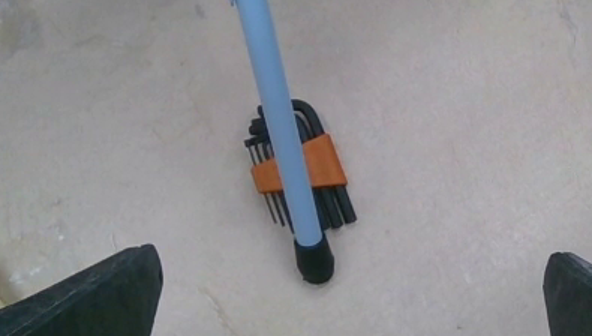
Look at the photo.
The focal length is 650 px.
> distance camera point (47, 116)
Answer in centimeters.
Point (47, 116) sits about 39.8 cm away.
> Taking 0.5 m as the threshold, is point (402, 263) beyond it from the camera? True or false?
False.
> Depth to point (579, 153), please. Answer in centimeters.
Somewhere near 36.8 cm.
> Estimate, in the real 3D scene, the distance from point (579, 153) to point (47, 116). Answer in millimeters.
My estimate is 315 mm.
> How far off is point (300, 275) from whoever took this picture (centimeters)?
About 35.4 cm.
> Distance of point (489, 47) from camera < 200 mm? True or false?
False.
